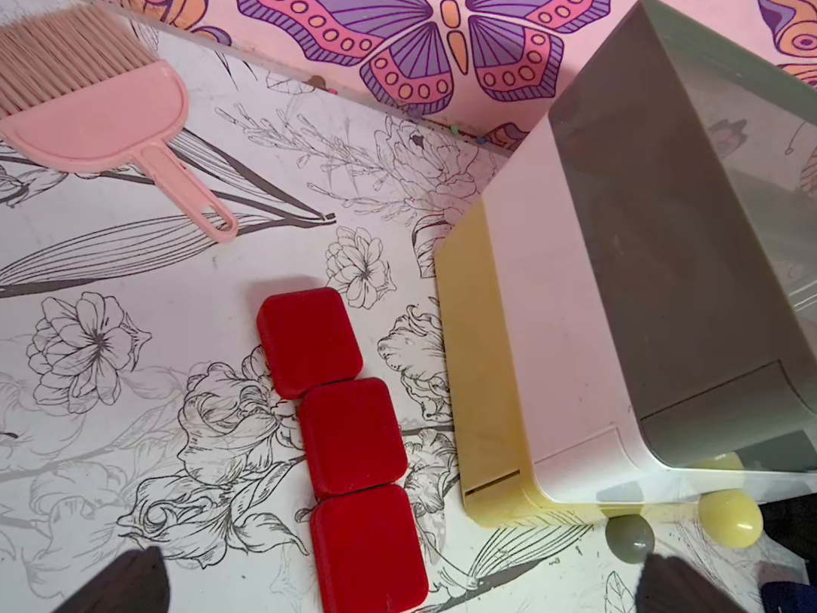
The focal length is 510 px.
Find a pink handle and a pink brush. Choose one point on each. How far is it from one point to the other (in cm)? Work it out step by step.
Pink handle: at (175, 179), depth ≈ 33.6 cm
Pink brush: at (80, 98), depth ≈ 32.7 cm
Gap in the image plane ≈ 7.5 cm
Depth gap = 33.6 - 32.7 = 0.9 cm
Total distance = √(gap in the image plane² + depth gap²) = √(7.5² + 0.9²) = 7.6 cm
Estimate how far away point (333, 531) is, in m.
0.263
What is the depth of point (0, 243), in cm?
27.6
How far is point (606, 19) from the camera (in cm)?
44.8
